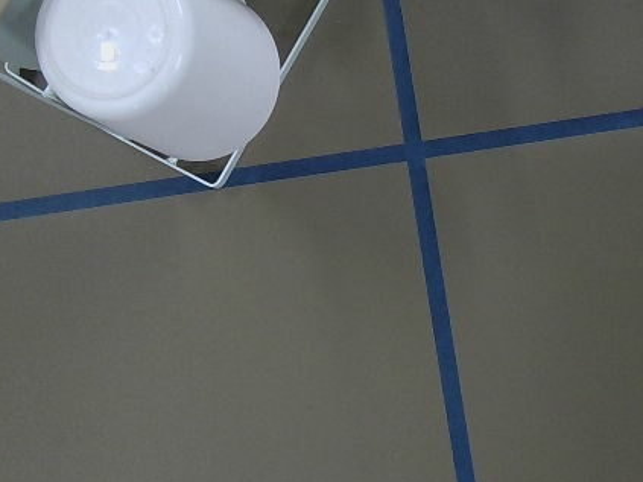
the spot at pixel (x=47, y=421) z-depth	403 mm
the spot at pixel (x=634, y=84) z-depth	388 mm
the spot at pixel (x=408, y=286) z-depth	395 mm
